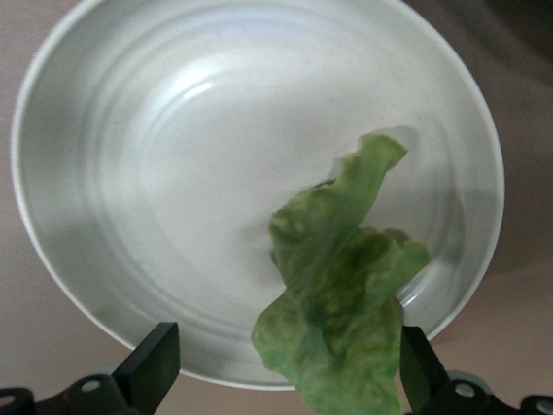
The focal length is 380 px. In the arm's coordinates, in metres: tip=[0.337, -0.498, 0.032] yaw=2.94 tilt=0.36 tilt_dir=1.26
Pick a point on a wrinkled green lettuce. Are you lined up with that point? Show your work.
Wrinkled green lettuce: pixel (328, 333)
Spot straight below the gripper: (290, 342)
Offset right in the image ~ 0.017 m
Offset up in the image ~ 0.007 m
Image right, in the arm's axes = (cos(yaw), sin(yaw)) = (cos(2.94), sin(2.94)) = (-0.980, 0.200)
Image up, in the arm's axes = (-sin(yaw), cos(yaw)) = (-0.200, -0.980)
Move = offset right * image right + offset up * image up = 0.017 * (-0.980, 0.200) + 0.007 * (-0.200, -0.980) = (-0.018, -0.003) m
New position = tip + move = (0.337, -0.498) + (-0.018, -0.003) = (0.319, -0.501) m
Distance to move = sqrt((-0.018)**2 + (-0.003)**2) = 0.018 m
Lined up (within 0.02 m)? 0.018 < 0.02, so yes
